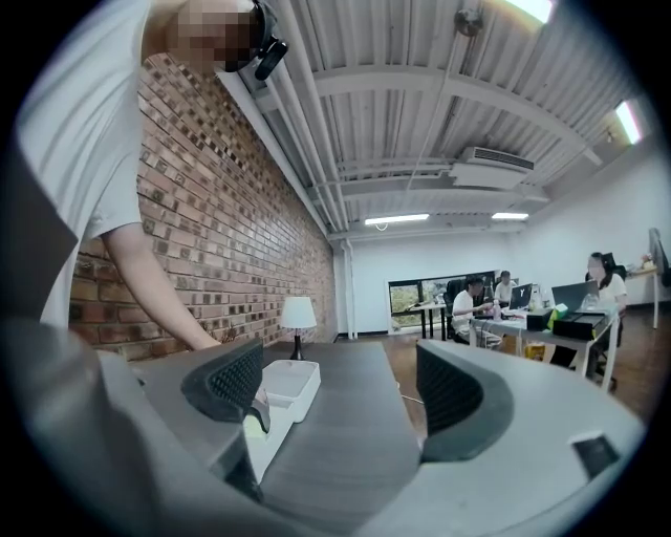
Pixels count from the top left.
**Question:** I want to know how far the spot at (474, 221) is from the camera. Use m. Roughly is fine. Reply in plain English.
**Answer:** I'd say 3.1 meters.

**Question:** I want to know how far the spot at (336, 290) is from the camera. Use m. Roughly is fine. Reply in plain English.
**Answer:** I'd say 4.1 meters.

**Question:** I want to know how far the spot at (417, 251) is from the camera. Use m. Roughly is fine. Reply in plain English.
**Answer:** I'd say 3.9 meters.

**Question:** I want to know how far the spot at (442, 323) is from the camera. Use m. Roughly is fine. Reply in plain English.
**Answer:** I'd say 2.8 meters.

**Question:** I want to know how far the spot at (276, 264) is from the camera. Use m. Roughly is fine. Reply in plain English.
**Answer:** I'd say 1.3 meters.

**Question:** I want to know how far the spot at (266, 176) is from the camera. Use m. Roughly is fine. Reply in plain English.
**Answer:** I'd say 1.2 meters.

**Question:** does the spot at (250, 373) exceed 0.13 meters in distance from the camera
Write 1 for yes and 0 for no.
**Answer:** 0

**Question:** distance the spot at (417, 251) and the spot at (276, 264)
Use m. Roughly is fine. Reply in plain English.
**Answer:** It comes to 3.8 meters.

